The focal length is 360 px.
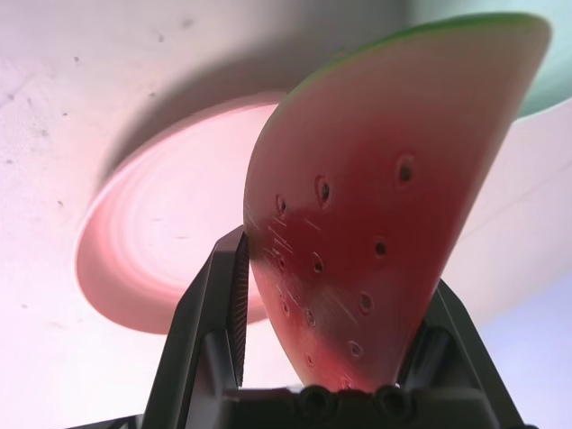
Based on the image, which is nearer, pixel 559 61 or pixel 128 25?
pixel 128 25

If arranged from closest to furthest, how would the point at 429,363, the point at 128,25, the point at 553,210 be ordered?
the point at 429,363 → the point at 128,25 → the point at 553,210

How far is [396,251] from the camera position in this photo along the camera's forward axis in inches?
2.81

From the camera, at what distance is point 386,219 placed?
0.234 feet

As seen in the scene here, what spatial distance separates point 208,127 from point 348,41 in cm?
6.5

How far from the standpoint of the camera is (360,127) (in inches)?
2.78

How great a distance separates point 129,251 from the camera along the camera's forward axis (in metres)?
0.186

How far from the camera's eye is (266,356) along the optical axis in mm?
355

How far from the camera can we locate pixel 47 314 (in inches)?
8.02

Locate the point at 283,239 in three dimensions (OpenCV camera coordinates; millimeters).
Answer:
(-1, 7, 102)

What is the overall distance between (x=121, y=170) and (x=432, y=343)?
0.426 ft

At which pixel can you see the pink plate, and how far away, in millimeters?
(160, 243), 189 millimeters

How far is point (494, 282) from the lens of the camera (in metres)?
0.422

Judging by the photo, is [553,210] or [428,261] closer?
[428,261]

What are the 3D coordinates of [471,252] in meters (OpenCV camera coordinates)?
(0.175, 0.036, 0.334)

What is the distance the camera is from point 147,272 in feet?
0.664

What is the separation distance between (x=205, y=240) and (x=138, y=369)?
0.163 meters

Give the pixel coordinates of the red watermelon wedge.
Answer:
(376,179)
